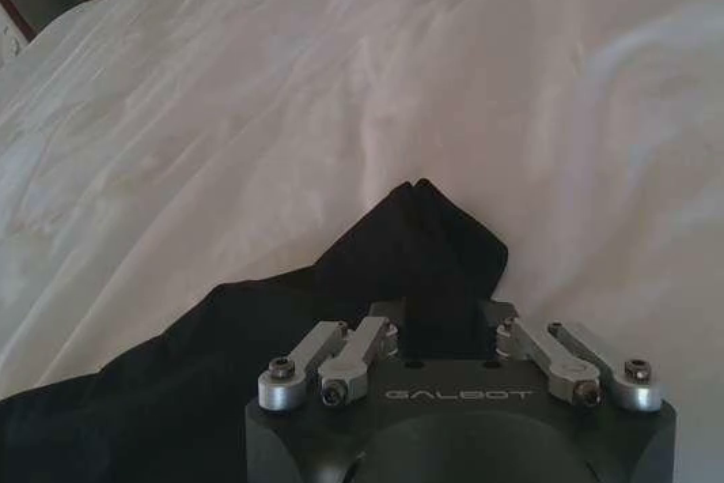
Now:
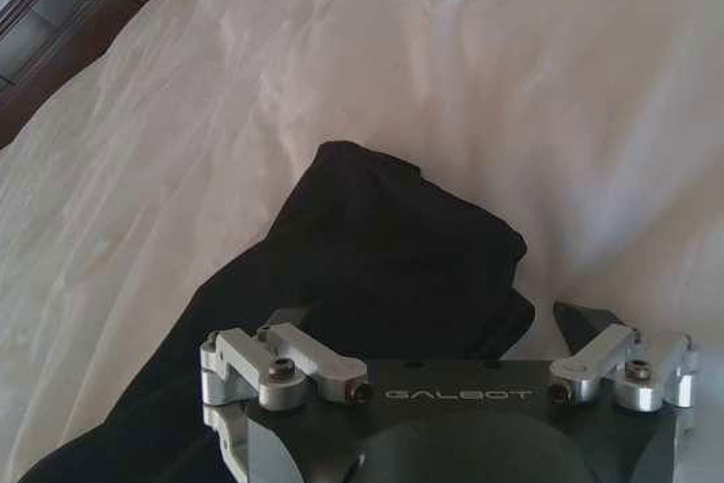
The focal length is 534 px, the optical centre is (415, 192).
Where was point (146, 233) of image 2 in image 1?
[195, 168]
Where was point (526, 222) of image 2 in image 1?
hidden
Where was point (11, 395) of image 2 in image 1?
[22, 285]
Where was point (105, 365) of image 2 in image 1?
[113, 303]
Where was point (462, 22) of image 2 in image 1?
[614, 87]
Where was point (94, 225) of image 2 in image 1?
[149, 132]
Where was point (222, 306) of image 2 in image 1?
[243, 319]
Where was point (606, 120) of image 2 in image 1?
out of view
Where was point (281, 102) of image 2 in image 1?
[376, 87]
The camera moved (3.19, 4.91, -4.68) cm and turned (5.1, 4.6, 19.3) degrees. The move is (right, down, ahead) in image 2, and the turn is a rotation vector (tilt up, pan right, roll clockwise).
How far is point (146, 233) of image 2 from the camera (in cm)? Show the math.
Match in image 1: (195, 168)
Lens distortion: small
With the camera's turn undone = (195, 168) rotated by (-5.1, -4.6, -19.3) degrees = (155, 299)
Parallax in y = 299 - 233 = 66 px
Pixels from centre = 299 - 192 = 107 px
Depth = (focal length * move down - pixels from centre * move ahead) / parallax = (534 * 4.91 - 107 * (-4.68)) / 66 = (2621.94 - (-500.76)) / 66 = 3122.7 / 66 = 47.3 cm
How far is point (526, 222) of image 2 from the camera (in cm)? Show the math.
Match in image 1: hidden, so can't triangulate
Estimated depth ~ 22.4 cm
